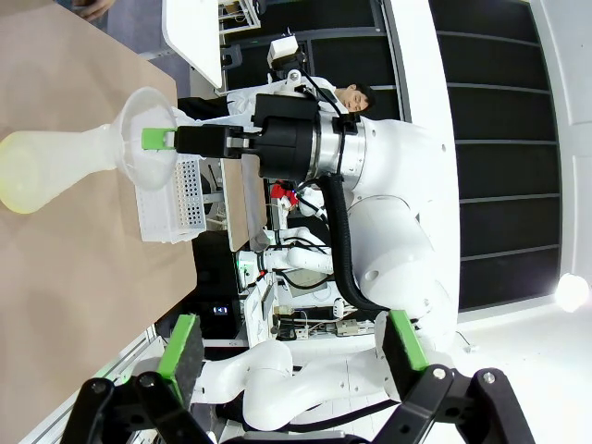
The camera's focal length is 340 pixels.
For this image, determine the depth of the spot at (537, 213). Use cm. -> around 426.3 cm
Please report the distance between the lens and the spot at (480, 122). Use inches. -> around 164.1 in
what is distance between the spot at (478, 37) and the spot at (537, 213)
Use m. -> around 2.864 m
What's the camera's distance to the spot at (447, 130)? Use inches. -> around 159.0 in
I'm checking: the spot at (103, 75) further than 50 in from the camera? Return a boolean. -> false
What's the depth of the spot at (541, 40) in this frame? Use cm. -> around 373.0 cm
